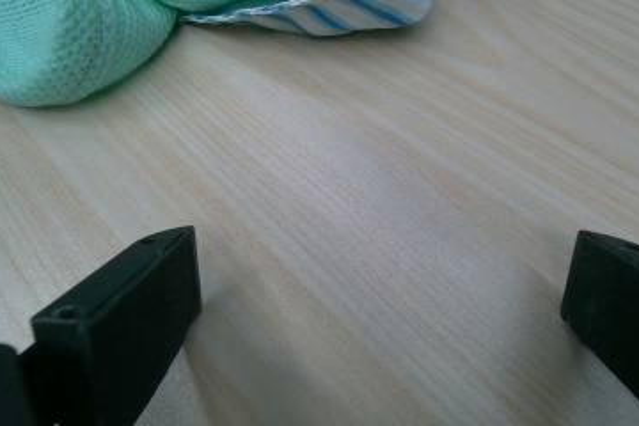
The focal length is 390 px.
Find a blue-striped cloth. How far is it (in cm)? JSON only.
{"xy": [283, 20], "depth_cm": 13.2}
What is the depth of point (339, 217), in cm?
11.0
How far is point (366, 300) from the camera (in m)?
0.099
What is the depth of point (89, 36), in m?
0.114
